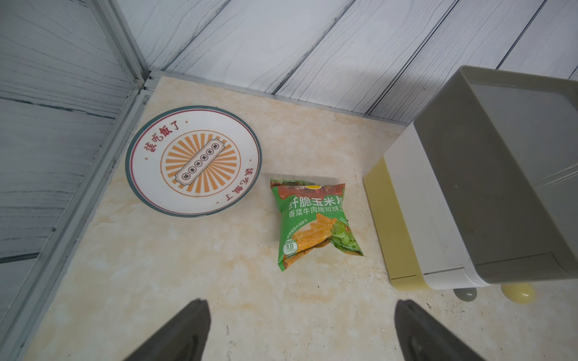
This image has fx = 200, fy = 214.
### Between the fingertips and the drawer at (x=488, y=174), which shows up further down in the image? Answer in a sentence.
In the image, the fingertips appear further down.

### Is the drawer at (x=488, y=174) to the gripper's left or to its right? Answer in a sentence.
It's right for the drawer.

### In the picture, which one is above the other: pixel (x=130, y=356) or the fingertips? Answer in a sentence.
In the picture, the fingertips are above pixel (x=130, y=356).

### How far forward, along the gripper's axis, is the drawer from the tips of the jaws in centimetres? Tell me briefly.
10.9 centimeters in the pointing direction.

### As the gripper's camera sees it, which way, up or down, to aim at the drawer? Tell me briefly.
Up in the wrist-cam view.

